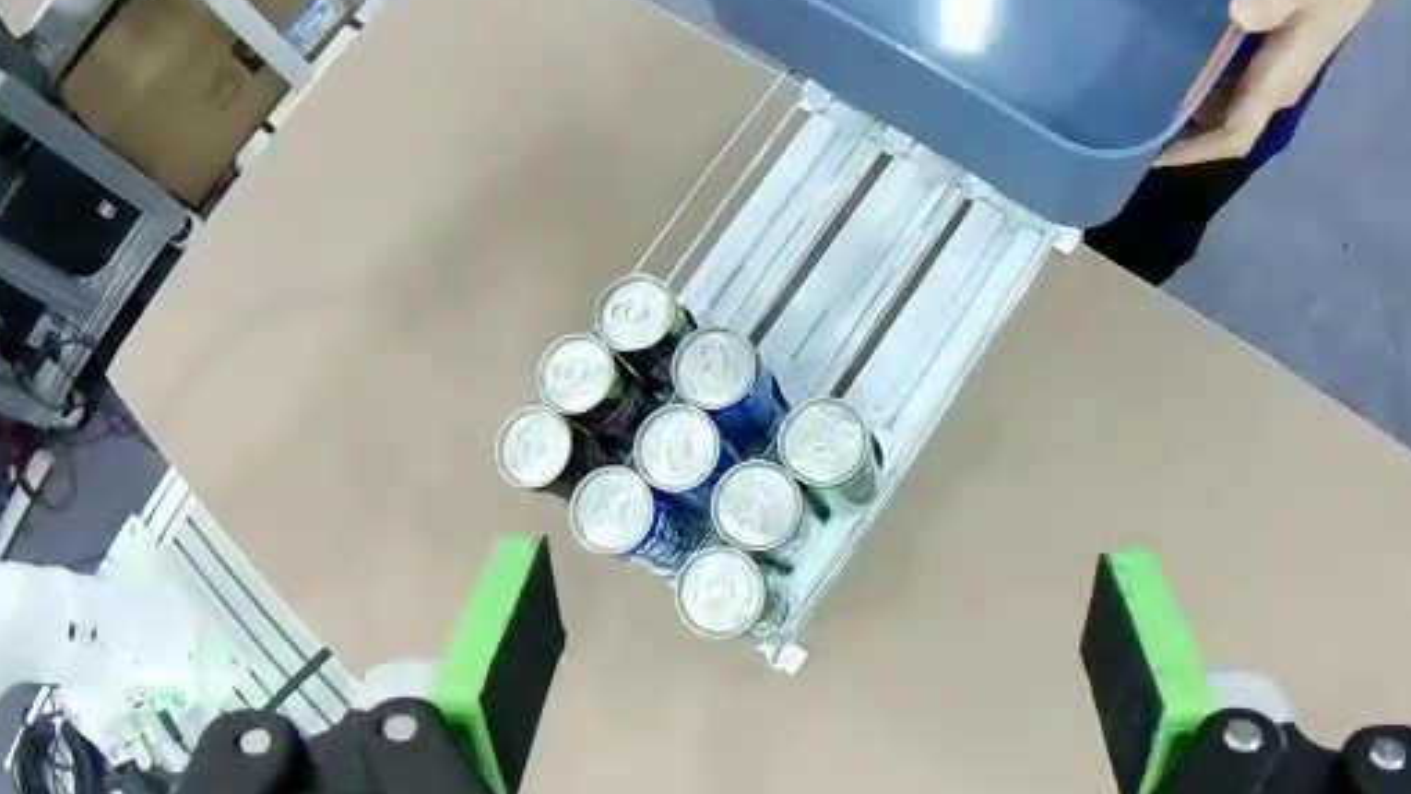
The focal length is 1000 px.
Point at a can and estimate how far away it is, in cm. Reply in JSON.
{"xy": [621, 515], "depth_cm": 56.1}
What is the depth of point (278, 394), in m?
0.78
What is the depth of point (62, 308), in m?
1.60
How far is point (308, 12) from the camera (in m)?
1.88
